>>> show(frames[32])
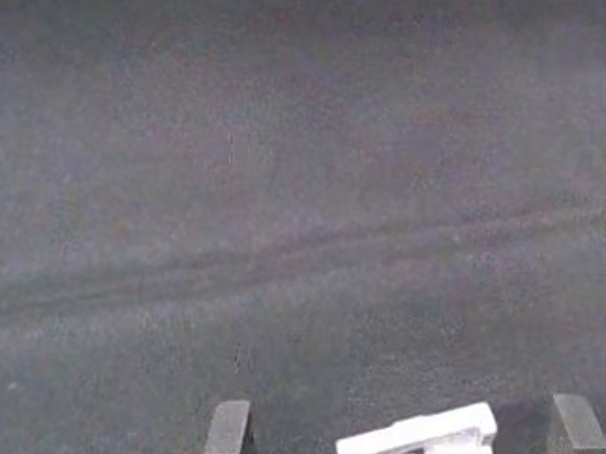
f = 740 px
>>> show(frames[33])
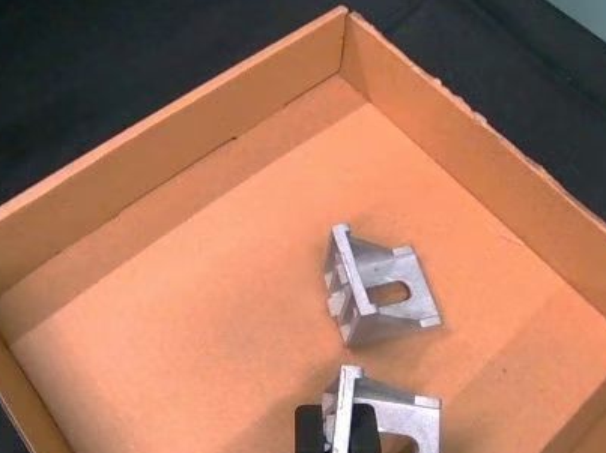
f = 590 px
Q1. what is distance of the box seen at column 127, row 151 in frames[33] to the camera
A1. The picture puts the box seen at column 127, row 151 in frames[33] at a depth of 0.230 m.

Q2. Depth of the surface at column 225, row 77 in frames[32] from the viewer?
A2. In camera coordinates, the surface at column 225, row 77 in frames[32] has a depth of 0.276 m.

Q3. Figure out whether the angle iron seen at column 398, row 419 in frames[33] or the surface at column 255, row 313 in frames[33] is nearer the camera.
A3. Comparing the surface at column 255, row 313 in frames[33] with the angle iron seen at column 398, row 419 in frames[33], the nearer to the camera is the angle iron seen at column 398, row 419 in frames[33].

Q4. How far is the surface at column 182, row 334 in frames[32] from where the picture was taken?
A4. The camera is separated from the surface at column 182, row 334 in frames[32] by 0.223 m.

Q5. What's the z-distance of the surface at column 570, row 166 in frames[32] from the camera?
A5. Measured from the camera, the surface at column 570, row 166 in frames[32] is 0.246 m away.

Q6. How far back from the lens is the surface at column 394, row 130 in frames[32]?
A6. The range from the camera to the surface at column 394, row 130 in frames[32] is 0.258 m.

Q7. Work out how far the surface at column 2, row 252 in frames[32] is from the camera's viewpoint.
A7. The camera sees the surface at column 2, row 252 in frames[32] at a depth of 0.242 m.

